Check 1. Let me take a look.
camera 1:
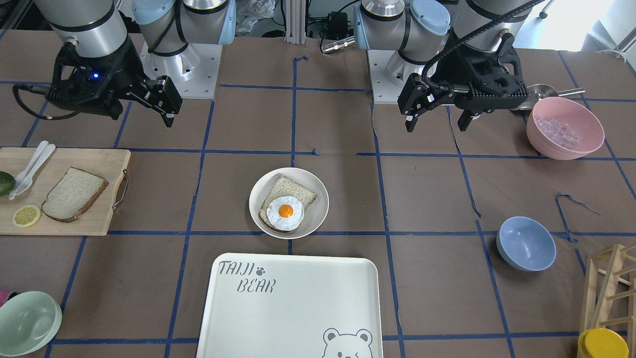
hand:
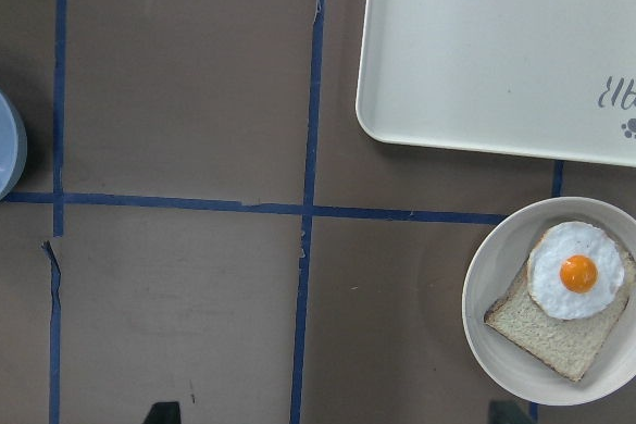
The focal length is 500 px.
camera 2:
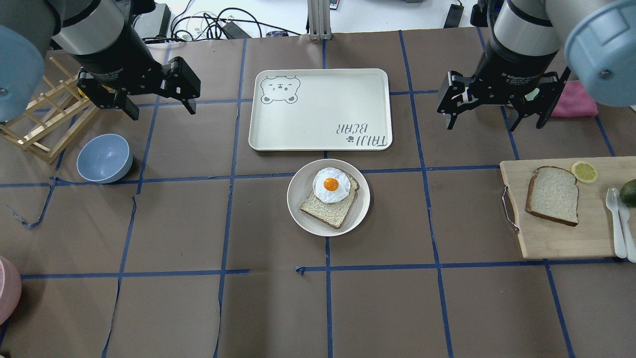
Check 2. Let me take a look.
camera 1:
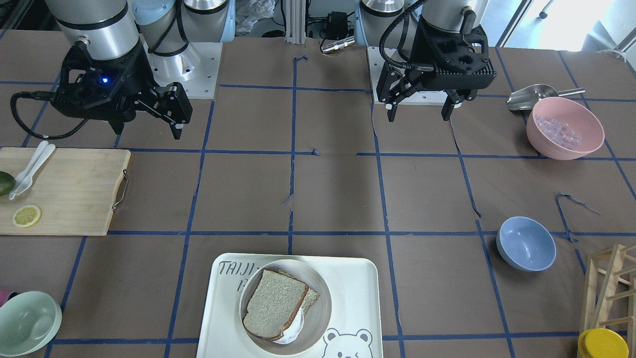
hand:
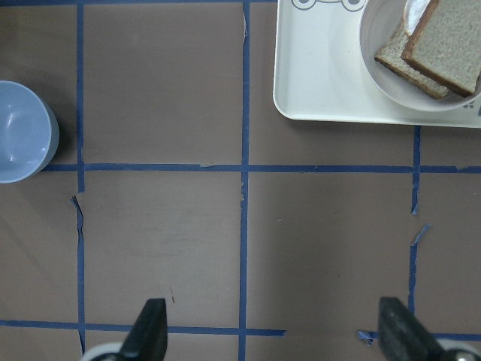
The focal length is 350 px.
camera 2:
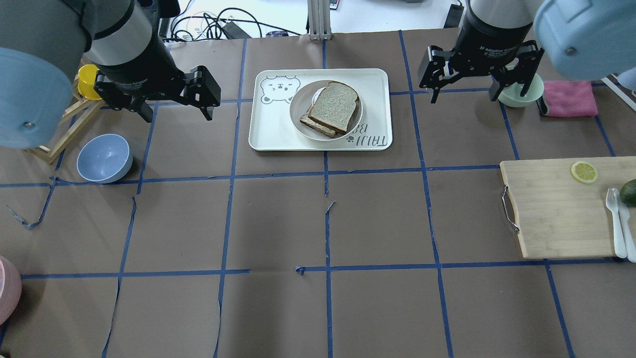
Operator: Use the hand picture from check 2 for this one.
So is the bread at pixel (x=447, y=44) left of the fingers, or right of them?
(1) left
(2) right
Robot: 2
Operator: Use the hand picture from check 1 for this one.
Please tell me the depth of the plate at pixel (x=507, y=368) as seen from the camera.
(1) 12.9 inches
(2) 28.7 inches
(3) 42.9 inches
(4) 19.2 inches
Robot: 4
